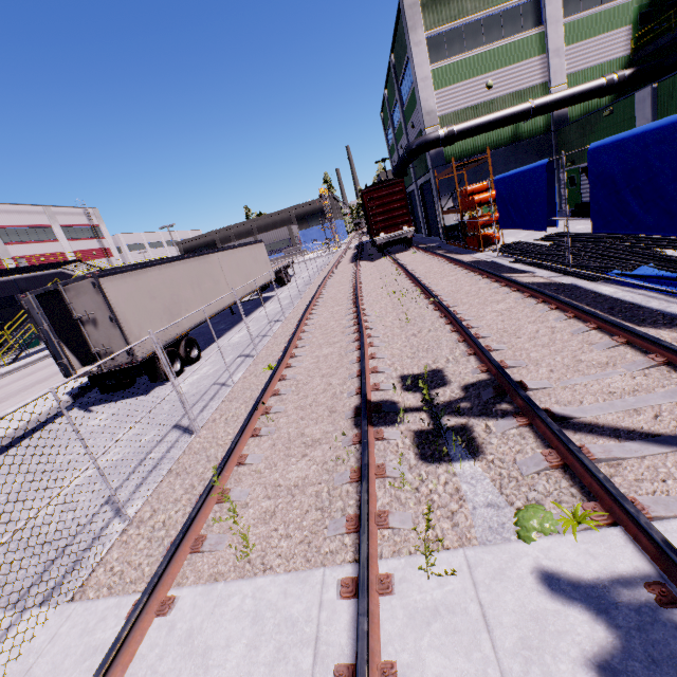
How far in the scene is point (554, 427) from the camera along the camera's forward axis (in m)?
3.71

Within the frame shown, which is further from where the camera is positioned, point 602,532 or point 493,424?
point 493,424

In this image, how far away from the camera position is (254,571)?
3.31 m

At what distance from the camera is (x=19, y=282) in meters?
35.9

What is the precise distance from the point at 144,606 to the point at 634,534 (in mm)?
4199

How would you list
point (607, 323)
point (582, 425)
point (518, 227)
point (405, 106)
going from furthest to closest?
point (405, 106), point (518, 227), point (607, 323), point (582, 425)

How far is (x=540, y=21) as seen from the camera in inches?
817

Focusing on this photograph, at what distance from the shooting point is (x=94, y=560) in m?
3.98

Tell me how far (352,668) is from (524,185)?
12506mm

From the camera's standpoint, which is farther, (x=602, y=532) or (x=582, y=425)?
(x=582, y=425)

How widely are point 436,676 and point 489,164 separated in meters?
20.5

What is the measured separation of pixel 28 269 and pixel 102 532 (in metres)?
41.7

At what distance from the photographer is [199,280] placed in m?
14.6

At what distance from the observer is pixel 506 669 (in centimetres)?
212

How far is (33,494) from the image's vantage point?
684cm

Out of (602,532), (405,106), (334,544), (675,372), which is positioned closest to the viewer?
(602,532)

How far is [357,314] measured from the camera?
11.3 meters

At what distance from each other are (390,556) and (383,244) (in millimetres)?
24497

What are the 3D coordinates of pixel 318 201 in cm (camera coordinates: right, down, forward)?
(-457, -3202, 7912)

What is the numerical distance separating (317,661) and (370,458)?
6.77 ft

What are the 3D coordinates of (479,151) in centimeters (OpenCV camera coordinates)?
(963, -1274, 2309)

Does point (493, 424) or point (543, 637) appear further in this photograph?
point (493, 424)

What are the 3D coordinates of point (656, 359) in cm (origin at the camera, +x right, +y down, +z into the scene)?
(430, 28, 458)
